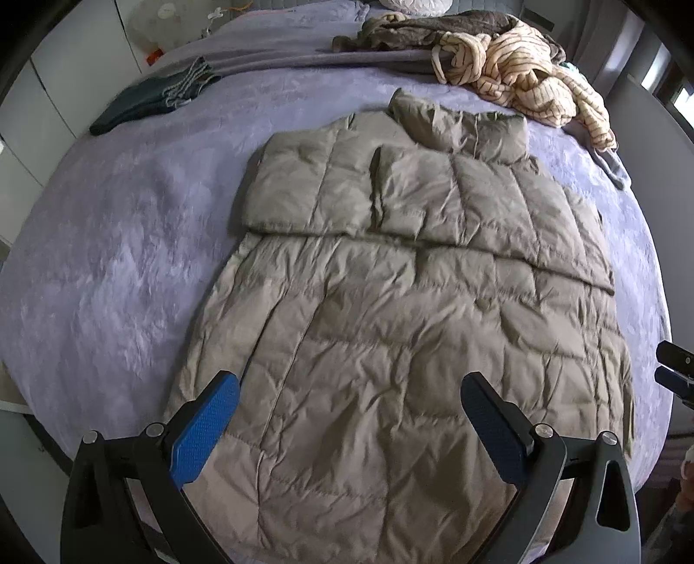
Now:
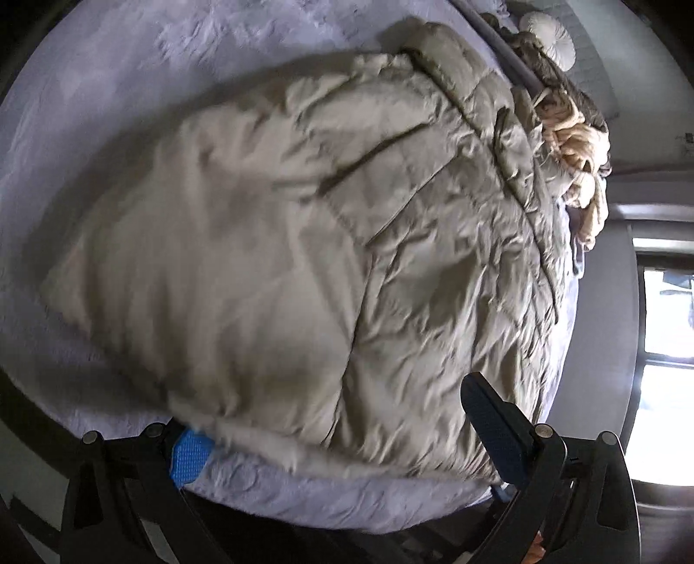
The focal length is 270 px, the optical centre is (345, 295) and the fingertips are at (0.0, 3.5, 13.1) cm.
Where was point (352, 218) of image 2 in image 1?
[245, 435]
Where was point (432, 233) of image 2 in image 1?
[302, 411]
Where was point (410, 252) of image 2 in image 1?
[288, 436]
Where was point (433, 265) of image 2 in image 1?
[310, 435]
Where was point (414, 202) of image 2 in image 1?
[282, 396]
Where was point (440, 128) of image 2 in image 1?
[291, 292]
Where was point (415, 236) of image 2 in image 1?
[287, 424]
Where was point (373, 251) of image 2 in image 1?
[263, 448]
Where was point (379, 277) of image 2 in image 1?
[271, 463]
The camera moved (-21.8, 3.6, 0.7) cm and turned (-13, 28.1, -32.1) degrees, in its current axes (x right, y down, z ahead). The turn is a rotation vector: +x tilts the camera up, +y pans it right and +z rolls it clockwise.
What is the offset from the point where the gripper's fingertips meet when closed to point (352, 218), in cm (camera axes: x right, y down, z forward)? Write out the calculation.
Same point in image 1: (245, 435)
Lens distortion: too large to triangulate
Depth by eye: about 11.8 cm
Right of the camera = (x - centre x) * depth / focal length = (352 - 345) * 11.8 / 270 = 0.3 cm
Down from the camera = (y - centre y) * depth / focal length = (218 - 295) * 11.8 / 270 = -3.4 cm
From the fingertips = (right, down, depth) - fingertips = (0.3, -3.4, 11.8) - (0.0, 3.5, 13.1) = (0.3, -6.9, -1.3) cm
Between the fingers? no
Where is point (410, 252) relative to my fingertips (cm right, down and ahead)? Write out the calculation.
Same point in image 1: (288, 436)
Lens distortion: too large to triangulate
Depth by eye: about 13.7 cm
Right of the camera: about 3.4 cm
Down from the camera: about -2.3 cm
From the fingertips = (right, down, depth) - fingertips = (3.4, -2.3, 13.7) - (0.0, 3.5, 13.1) = (3.4, -5.8, 0.6) cm
Between the fingers? no
